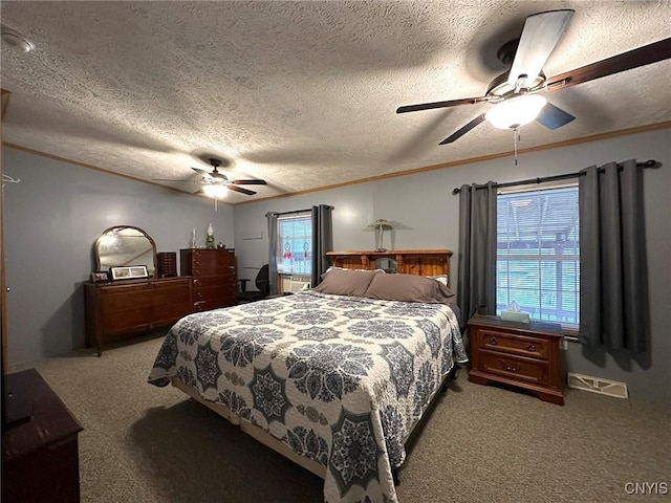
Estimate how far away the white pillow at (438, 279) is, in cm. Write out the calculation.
Opposite edges: (428, 276), (447, 284)
Real size ≈ 24.2 cm
Size in pixels = √((447 − 428)² + (284 − 276)²) = 21 px
Focal length ≈ 260 px
Depth = focal length × real size / size in pixels = 260 × 24.2 / 21 = 299.6 cm
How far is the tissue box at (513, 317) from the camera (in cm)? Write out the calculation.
Opposite edges: (500, 314), (529, 318)
Real size ≈ 28.0 cm
Size in pixels = √((529 − 500)² + (318 − 314)²) = 29 px
Depth = focal length × real size / size in pixels = 260 × 28.0 / 29 = 251.0 cm
